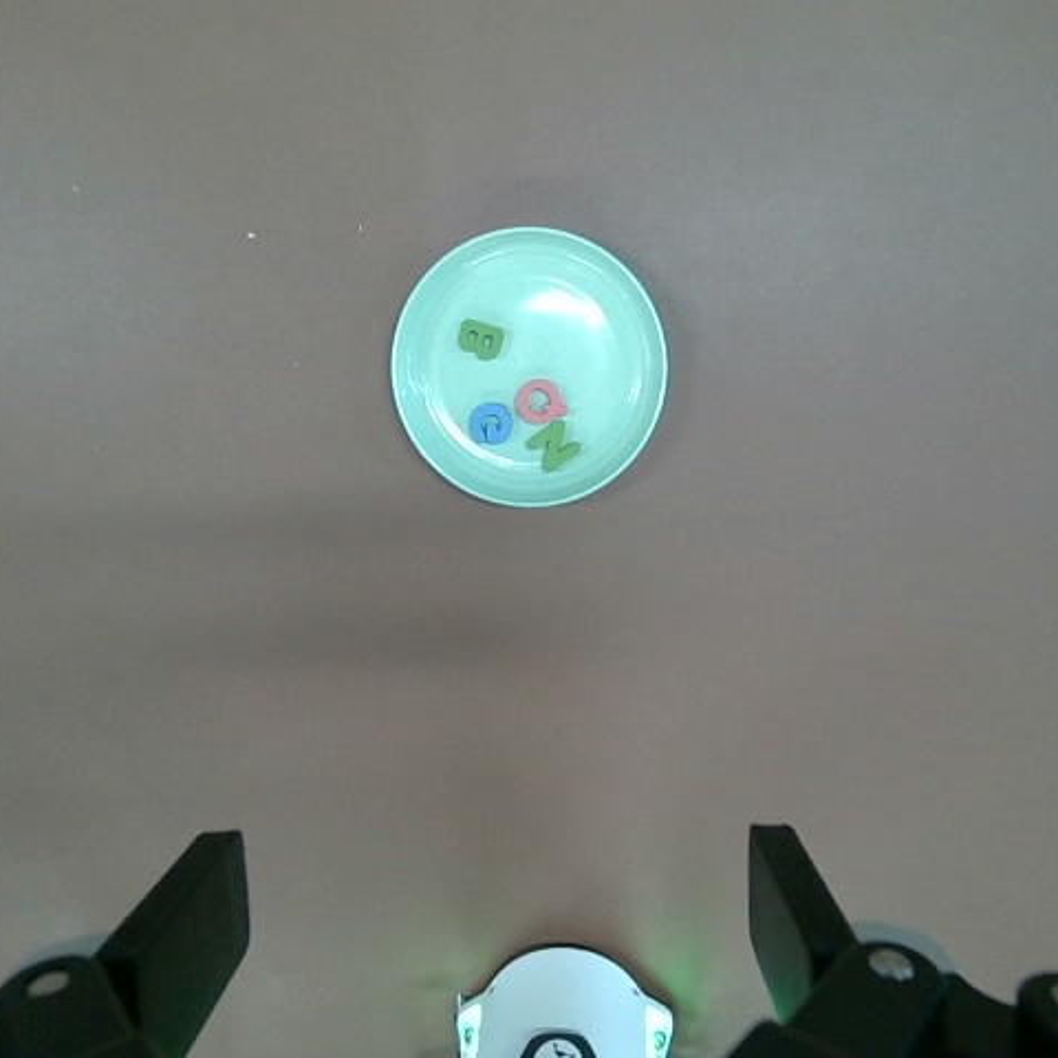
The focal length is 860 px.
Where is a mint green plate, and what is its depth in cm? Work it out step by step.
Pixel: (527, 347)
Edge pixels: (530, 228), (530, 505)
Apparent size = 505 - 228 = 277 px
Real size ≈ 19.8 cm
Distance = focal length × real size / apparent size = 860 × 19.8 / 277 = 61.5 cm
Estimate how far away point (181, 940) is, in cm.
12.3
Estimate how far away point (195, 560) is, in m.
0.679
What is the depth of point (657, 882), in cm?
72.0
